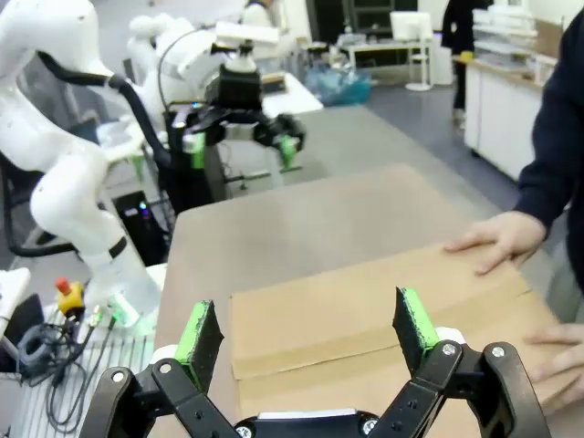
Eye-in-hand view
The Euclidean distance from the box near x=365, y=328 to the red stop button near x=67, y=292 measures 77.9 cm.
The distance between the camera and the red stop button near x=67, y=292 comes out to 72.4 cm.
Of the two, the box near x=365, y=328 and the point at x=437, y=132, the farther is the point at x=437, y=132.
The depth at the point at x=400, y=40 is 411.8 cm.
